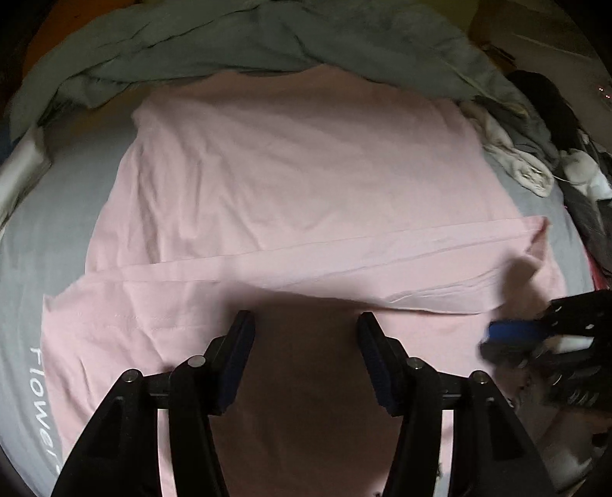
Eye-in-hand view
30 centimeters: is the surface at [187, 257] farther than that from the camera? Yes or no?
No
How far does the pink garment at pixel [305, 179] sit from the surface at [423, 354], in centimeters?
Roughly 15 centimeters
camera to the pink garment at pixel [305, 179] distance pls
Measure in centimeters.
Roughly 18 centimeters
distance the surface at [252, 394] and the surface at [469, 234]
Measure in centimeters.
Roughly 21 centimeters
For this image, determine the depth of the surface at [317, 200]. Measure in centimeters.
Roughly 17 centimeters
